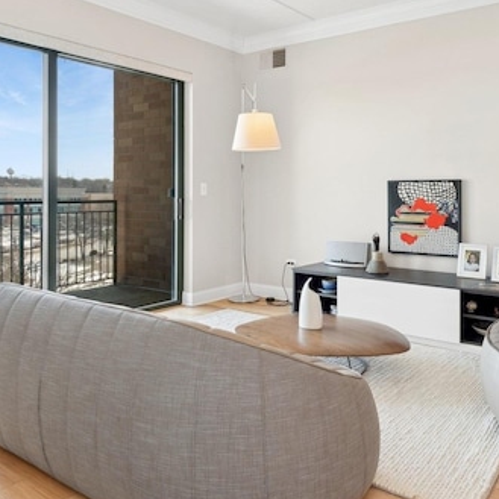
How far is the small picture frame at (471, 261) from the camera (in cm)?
383.0
